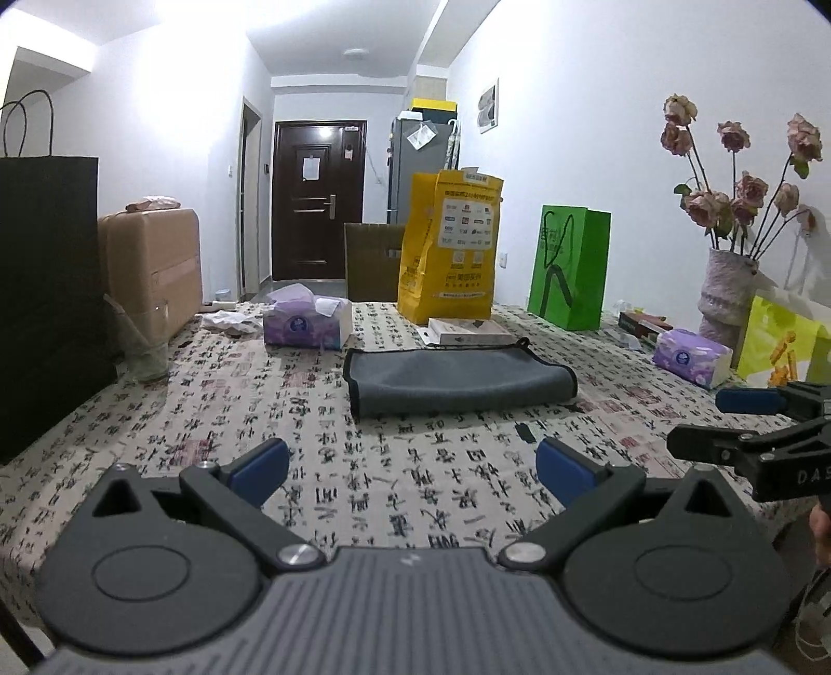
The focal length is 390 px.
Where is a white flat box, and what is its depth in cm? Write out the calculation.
Position in the image: (468, 330)
Edges: (427, 331), (511, 333)
Span in pixels = √((511 - 427)² + (333 - 331)²) = 84 px
Real span ≈ 15.2 cm
Depth = focal length × real span / span in pixels = 390 × 15.2 / 84 = 70.6 cm
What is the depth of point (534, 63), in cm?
153.6
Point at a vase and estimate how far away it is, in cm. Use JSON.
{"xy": [727, 296], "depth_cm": 58.9}
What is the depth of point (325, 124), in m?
4.18
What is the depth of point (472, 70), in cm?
249.5
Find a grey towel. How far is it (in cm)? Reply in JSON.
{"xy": [457, 382], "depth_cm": 47.7}
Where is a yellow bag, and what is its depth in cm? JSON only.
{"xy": [450, 250], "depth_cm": 71.0}
